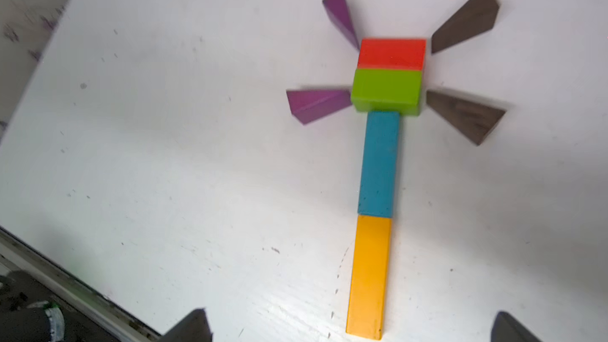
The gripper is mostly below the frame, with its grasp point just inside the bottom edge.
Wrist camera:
How far is it, along the gripper's heading, from the fingertips to the yellow bar located at column 370, row 263?
A) 21.7 centimetres
B) 6.5 centimetres
C) 11.9 centimetres
-> C) 11.9 centimetres
Need the left-right offset of the blue bar located at column 376, row 199 wrt the fingertips.
A) 2.7 centimetres right
B) 2.7 centimetres left
-> A) 2.7 centimetres right
lateral offset of the green brick from the gripper fingers?
A) 3.5 centimetres left
B) 3.5 centimetres right
-> B) 3.5 centimetres right
need to line the fingers up with the yellow bar located at column 370, row 263, which way, left or right?
A) right
B) left
-> A) right
